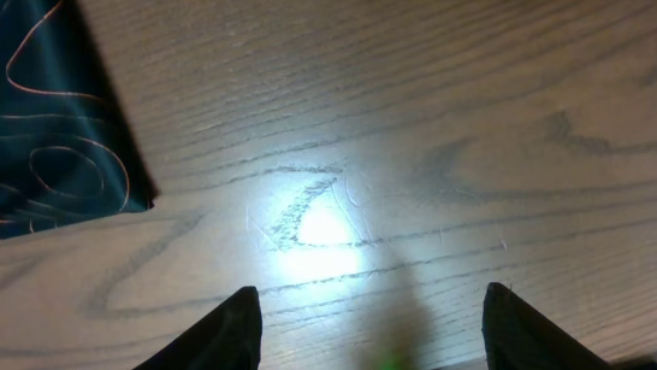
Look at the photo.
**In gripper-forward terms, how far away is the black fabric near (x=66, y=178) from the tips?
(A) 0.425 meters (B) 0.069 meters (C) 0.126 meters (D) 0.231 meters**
C

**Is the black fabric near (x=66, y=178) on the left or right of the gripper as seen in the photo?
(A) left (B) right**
A

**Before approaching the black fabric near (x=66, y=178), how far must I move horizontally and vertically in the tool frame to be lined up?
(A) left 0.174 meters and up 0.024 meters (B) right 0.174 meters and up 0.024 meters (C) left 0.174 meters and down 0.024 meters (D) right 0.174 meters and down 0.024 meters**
C

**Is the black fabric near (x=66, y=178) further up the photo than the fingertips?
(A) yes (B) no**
A

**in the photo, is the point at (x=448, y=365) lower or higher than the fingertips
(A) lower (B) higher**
A

